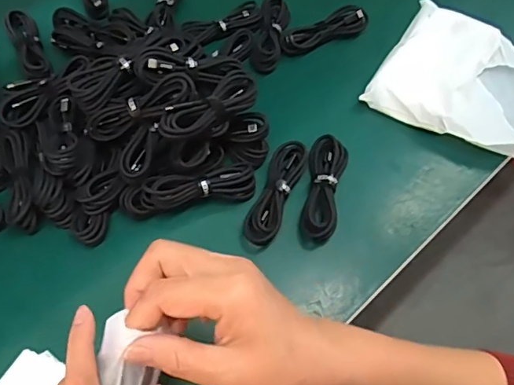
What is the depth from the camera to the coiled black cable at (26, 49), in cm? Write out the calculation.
Edges: (15, 10), (40, 79)
Actual size across the view ≈ 8.4 cm
Size in pixels = √((40 − 15)² + (79 − 10)²) = 73 px
Focal length ≈ 470 px
Depth = focal length × actual size / size in pixels = 470 × 8.4 / 73 = 54.1 cm
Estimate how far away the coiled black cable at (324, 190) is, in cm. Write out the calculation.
Edges: (331, 135), (314, 246)
Actual size across the view ≈ 11.2 cm
Size in pixels = √((331 − 314)² + (246 − 135)²) = 112 px
Depth = focal length × actual size / size in pixels = 470 × 11.2 / 112 = 47.0 cm
